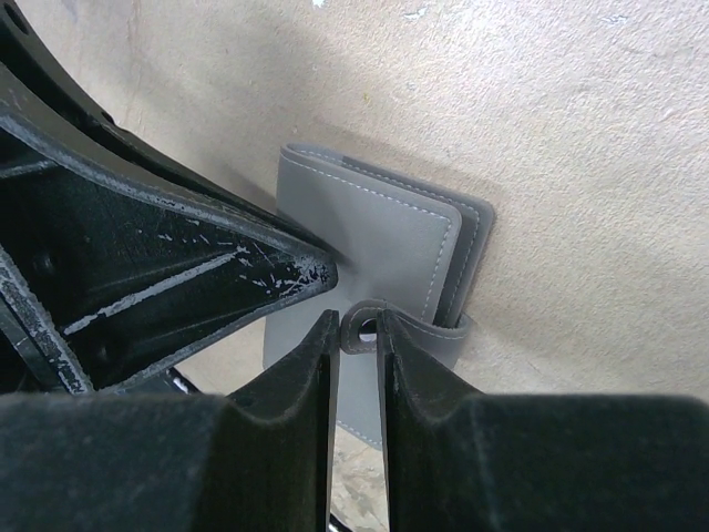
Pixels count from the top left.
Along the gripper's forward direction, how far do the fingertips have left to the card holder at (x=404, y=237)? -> About 1.4 centimeters.
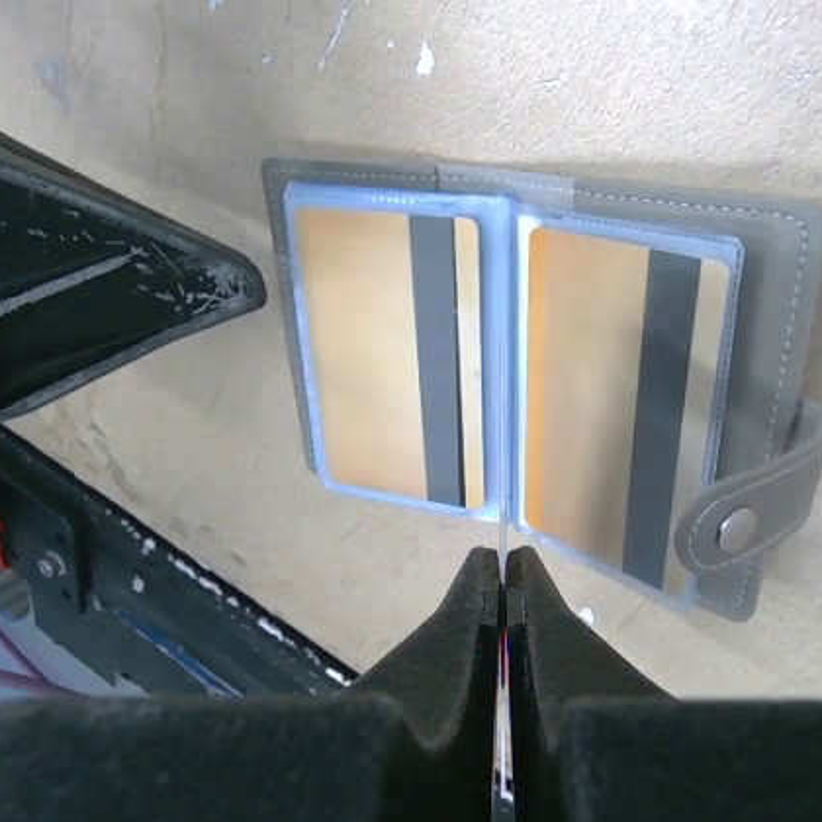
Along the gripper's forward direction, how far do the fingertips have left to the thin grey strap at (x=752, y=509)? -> About 0.5 centimeters.
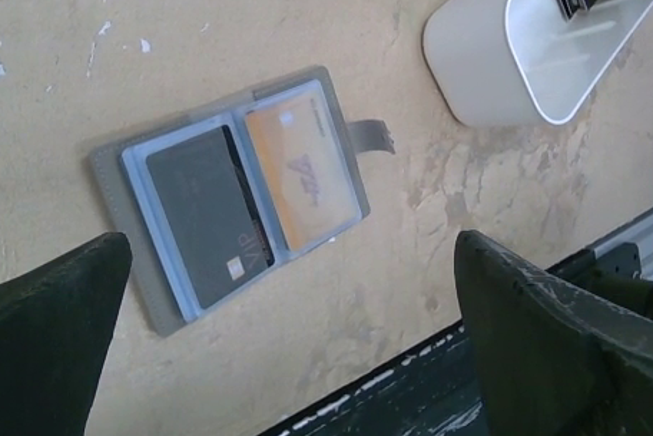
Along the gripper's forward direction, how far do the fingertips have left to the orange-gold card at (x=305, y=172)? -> About 13.5 centimeters.
